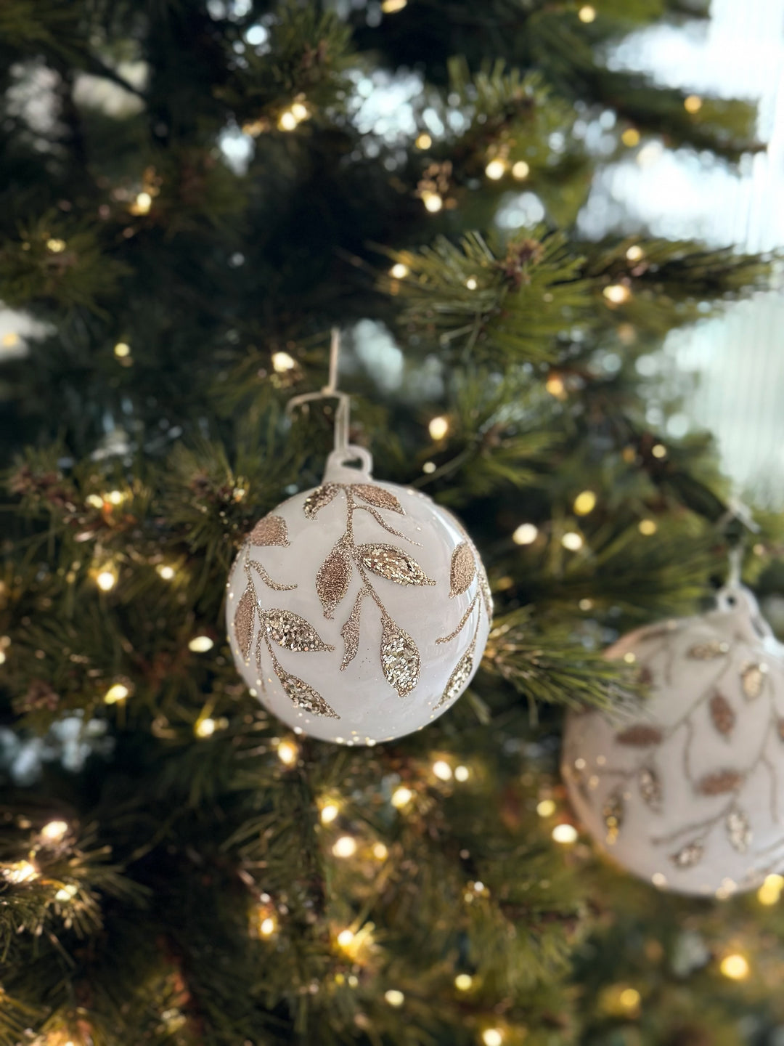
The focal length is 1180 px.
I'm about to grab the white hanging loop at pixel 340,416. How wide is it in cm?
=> 2.6 cm
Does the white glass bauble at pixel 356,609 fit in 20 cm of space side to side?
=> yes
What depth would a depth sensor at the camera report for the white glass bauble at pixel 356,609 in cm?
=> 42.0 cm
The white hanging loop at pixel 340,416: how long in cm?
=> 6.3 cm
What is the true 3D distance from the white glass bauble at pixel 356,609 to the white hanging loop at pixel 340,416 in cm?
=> 9.8 cm
